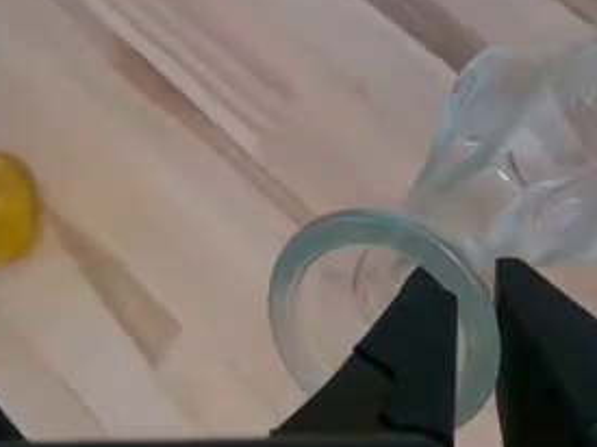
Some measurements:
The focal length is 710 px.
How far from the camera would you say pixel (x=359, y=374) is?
About 2.8in.
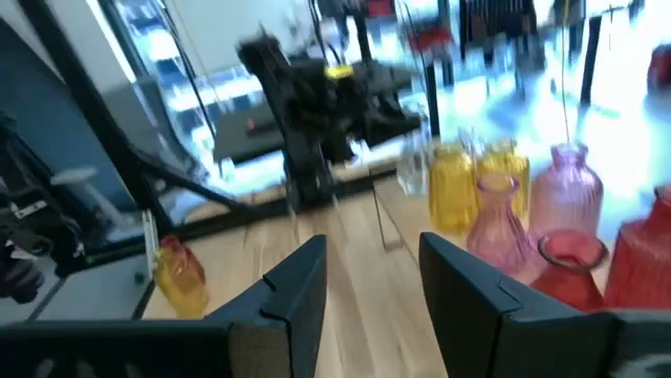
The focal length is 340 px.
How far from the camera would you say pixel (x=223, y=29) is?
About 124.9in.
